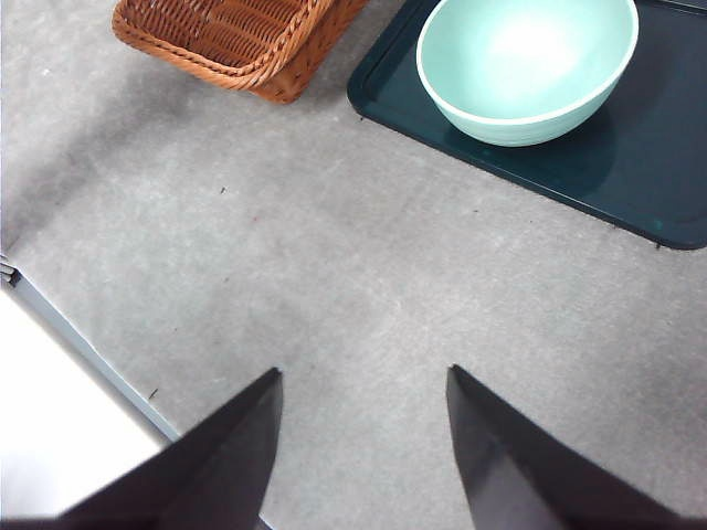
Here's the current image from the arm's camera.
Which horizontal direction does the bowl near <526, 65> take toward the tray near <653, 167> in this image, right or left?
Right.
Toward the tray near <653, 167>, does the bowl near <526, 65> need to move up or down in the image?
Down.
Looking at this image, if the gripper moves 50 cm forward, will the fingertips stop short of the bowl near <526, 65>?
No.
